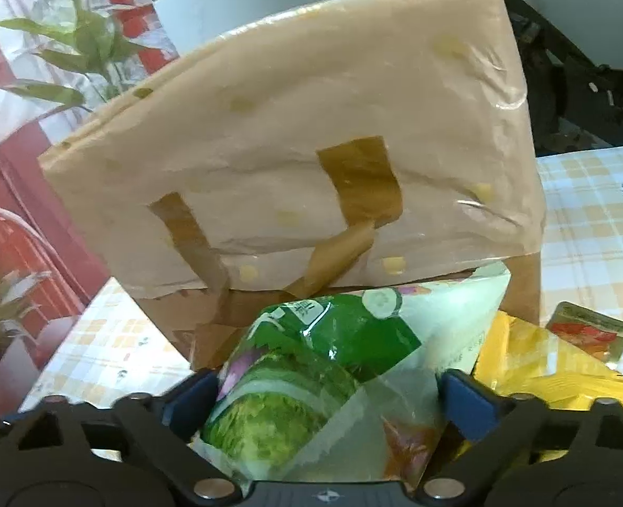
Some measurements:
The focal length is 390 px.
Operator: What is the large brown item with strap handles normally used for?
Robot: It is normally used for carrying goods such as shopping.
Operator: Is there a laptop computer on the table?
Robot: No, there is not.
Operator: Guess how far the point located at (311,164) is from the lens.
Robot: Roughly 16.2 centimeters from the viewpoint.
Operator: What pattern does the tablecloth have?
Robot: The tablecloth has a checked pattern.
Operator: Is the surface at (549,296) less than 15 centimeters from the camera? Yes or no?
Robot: no
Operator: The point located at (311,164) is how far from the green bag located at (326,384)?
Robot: Roughly 9.5 centimeters.
